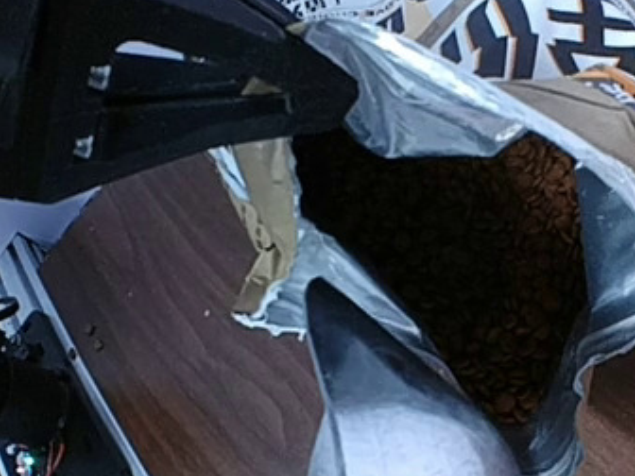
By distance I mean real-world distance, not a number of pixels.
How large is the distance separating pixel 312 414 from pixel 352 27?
26.5cm

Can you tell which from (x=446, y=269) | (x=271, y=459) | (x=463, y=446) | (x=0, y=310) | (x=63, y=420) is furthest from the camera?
(x=0, y=310)

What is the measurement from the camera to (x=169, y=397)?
41.1cm

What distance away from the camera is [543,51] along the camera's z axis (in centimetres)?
19.6

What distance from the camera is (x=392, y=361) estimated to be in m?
0.113

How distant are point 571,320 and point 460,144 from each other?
11.2 cm

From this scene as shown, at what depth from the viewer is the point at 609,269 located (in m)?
0.199

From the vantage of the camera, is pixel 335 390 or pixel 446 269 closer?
pixel 335 390

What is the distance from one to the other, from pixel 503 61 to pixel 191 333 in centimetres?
30.0

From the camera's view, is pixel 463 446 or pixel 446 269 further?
pixel 446 269

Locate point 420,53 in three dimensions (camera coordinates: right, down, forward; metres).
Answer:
(0.021, -0.039, 0.129)

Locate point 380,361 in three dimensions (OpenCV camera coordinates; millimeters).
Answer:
(11, 22, 112)

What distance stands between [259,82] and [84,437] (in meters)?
0.352

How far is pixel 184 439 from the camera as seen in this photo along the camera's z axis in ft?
1.279

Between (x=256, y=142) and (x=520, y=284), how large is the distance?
0.145 meters

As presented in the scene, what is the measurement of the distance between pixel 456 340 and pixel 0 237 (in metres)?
0.495

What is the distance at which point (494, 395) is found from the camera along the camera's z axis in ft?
0.795

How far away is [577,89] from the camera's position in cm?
14.9

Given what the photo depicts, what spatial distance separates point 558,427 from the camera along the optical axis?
0.195 meters

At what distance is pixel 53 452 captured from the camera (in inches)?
16.47

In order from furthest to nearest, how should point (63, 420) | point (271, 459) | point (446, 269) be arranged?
1. point (63, 420)
2. point (271, 459)
3. point (446, 269)

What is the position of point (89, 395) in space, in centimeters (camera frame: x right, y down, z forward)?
(-17.1, 11.5, 44.9)
